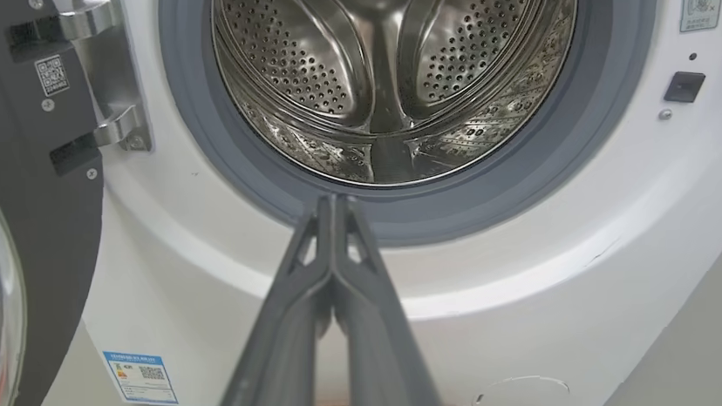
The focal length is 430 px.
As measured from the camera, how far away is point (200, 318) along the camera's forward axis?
442 millimetres

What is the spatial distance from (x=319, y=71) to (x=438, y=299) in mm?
430

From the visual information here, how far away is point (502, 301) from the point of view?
425 mm

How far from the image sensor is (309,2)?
62.9 centimetres

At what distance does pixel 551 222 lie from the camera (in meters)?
0.393

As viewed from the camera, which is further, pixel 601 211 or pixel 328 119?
pixel 328 119

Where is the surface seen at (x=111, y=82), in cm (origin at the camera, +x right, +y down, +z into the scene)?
(-18.5, -8.9, 30.4)

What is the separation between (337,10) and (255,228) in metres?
0.399

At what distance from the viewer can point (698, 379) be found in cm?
66.8

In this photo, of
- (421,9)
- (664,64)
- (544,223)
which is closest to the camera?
(664,64)

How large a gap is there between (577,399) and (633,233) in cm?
27.0

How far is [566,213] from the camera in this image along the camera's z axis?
38.7 centimetres

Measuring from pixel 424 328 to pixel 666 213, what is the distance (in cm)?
23.8

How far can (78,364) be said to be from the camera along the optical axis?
60.9 cm

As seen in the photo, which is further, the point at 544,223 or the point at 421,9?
the point at 421,9

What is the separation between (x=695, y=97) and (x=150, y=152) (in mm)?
424

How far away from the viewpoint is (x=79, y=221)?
0.289 m

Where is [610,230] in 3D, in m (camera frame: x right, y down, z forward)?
(0.218, 0.024, 0.386)

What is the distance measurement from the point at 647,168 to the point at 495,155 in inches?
4.87

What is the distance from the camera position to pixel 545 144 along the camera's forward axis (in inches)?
14.40

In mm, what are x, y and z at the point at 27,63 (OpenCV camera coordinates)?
(-187, -78, 225)

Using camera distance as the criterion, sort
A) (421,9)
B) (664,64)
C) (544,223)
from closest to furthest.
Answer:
(664,64), (544,223), (421,9)

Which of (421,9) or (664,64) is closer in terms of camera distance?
(664,64)
